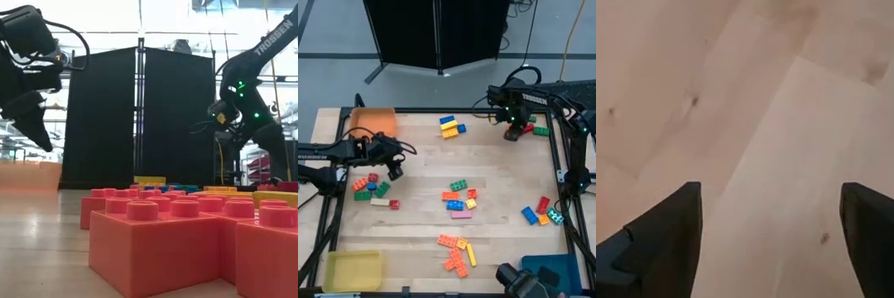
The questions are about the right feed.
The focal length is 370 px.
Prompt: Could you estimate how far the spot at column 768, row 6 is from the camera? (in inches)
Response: approx. 8.6 inches

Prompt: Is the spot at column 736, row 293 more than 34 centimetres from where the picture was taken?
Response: no

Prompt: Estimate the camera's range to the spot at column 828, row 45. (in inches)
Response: approx. 8.1 inches

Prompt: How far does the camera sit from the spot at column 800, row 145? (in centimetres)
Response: approx. 19.5 centimetres

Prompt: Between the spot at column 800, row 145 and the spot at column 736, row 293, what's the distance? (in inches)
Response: approx. 3.2 inches

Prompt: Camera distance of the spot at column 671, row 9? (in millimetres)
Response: approx. 228 millimetres

